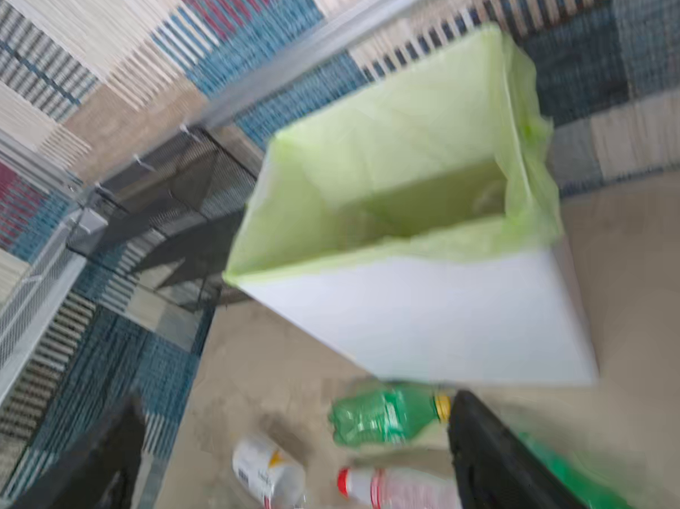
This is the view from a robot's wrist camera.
Operator question: is the green bottle seen at (387, 414) on the right of the gripper?
[1] Yes [2] No
[1] Yes
What is the depth gap between the gripper fingertips and the green bottle seen at (387, 414), along the approach direction only?
[1] 16 cm [2] 41 cm [3] 10 cm [4] 26 cm
[4] 26 cm
